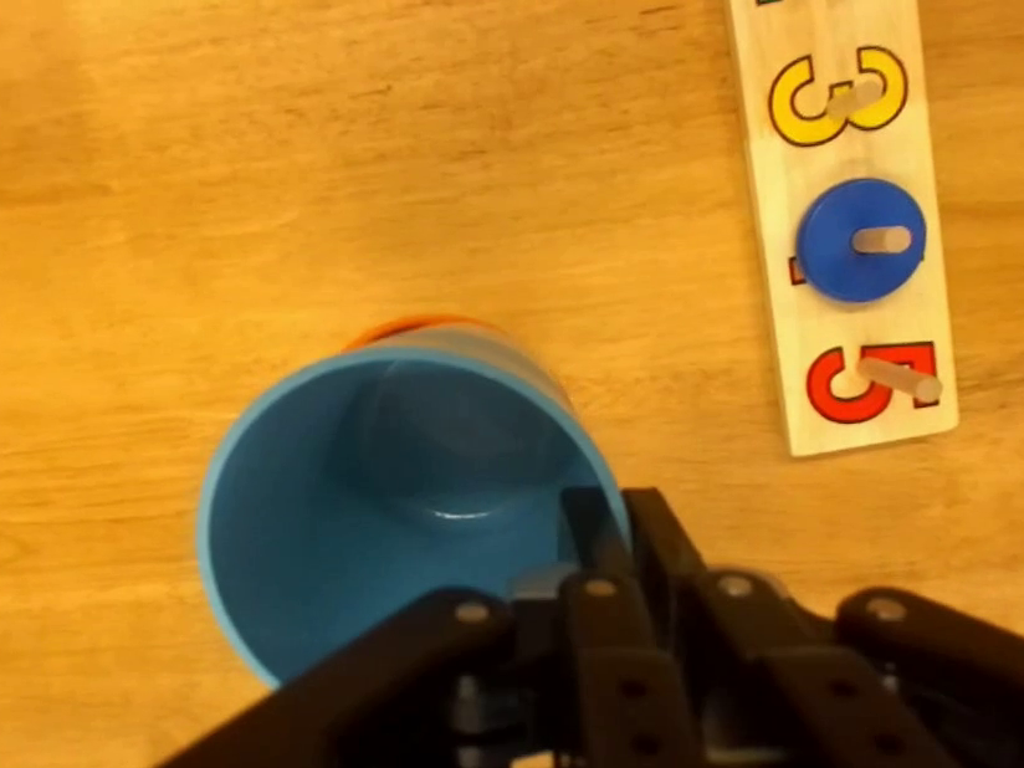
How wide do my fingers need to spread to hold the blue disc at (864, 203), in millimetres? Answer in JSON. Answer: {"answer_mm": 40}
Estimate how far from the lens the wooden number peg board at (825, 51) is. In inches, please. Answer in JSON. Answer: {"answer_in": 11.3}
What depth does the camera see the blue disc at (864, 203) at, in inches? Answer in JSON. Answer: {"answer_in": 11.4}
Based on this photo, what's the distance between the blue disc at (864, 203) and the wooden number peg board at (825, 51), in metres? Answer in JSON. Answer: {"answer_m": 0.049}
